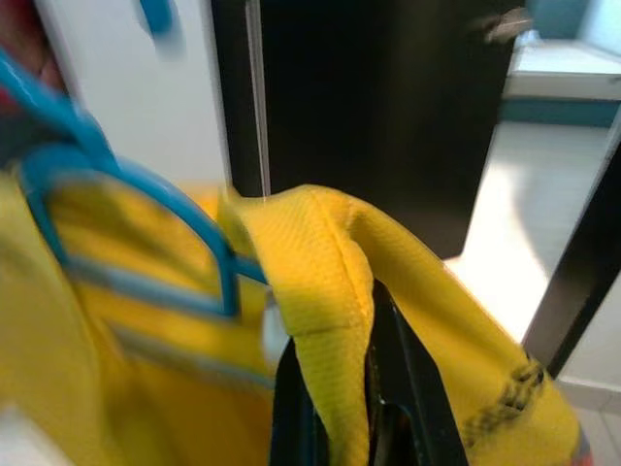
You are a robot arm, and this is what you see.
Point (215, 261) or point (320, 314): which one is farther away from the camera? Answer in JSON. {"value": "point (215, 261)"}
Point (560, 309) or point (413, 419): which one is farther away from the camera? Answer in JSON. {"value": "point (560, 309)"}
Point (543, 451) or point (194, 45): which one is farther away from the camera? Answer in JSON. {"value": "point (194, 45)"}
Please estimate how far point (488, 365) lies from point (543, 451). I need it in millimetres. Roughly is fine. Answer in JSON. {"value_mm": 35}
At what distance from the camera does point (488, 365) appear? I need it in millimetres. Roughly is fine. Answer in JSON. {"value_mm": 110}
What's the spatial distance between point (215, 261) and point (413, 419)? I need it in millimetres. Roughly is fine. Answer in JSON. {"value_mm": 65}
Measure how far point (560, 309) and point (320, 314) are from each other. I need it in millimetres. Roughly is fine. Answer in JSON. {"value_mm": 1015}
